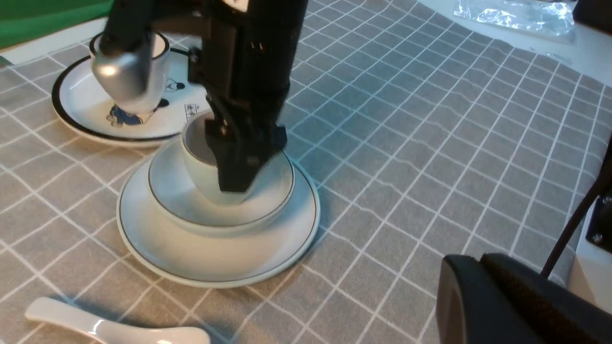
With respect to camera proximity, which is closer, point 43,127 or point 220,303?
point 220,303

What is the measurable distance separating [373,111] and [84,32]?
0.413 meters

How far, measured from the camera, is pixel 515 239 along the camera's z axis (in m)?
0.447

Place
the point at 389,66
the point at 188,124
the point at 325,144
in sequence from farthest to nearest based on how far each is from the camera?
1. the point at 389,66
2. the point at 325,144
3. the point at 188,124

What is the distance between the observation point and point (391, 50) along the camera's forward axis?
0.699 meters

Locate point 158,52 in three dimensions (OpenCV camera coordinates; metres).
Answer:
(-0.154, -0.129, 0.450)

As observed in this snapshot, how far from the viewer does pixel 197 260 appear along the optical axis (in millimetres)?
366

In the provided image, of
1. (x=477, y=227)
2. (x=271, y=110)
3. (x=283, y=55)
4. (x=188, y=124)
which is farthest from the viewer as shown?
(x=477, y=227)

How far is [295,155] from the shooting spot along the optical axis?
489mm

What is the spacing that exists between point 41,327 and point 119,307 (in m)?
0.054

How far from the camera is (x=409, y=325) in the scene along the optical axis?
1.184ft

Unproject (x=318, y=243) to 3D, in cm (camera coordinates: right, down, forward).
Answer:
(1.0, 6.3, 40.7)

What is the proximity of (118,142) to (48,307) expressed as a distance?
17.4cm

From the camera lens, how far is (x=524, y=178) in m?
0.518

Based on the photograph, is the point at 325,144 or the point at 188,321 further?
the point at 325,144

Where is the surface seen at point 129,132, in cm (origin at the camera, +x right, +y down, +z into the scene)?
(-19.3, -4.9, 46.9)

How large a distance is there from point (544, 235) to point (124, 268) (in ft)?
1.354

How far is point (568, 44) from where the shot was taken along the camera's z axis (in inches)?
32.32

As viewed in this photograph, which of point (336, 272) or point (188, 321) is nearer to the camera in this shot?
point (188, 321)

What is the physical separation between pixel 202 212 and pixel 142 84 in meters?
0.148

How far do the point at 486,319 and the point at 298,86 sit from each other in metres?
0.529

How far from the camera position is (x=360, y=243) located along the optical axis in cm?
41.5

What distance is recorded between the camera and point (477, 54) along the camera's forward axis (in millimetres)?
730
